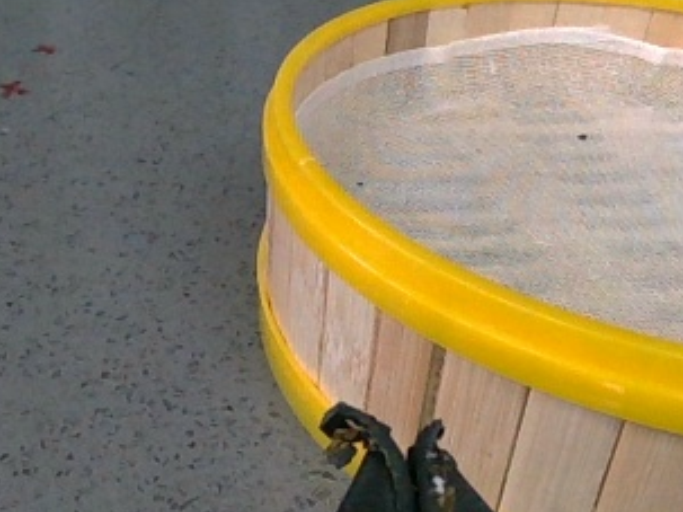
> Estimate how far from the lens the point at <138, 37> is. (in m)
0.45 metres.
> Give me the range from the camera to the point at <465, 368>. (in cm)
17 centimetres.
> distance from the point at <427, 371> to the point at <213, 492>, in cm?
6 centimetres.
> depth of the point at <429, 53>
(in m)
0.31 metres.
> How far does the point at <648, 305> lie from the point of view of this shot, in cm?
23 centimetres.
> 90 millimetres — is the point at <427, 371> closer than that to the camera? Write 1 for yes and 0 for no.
0
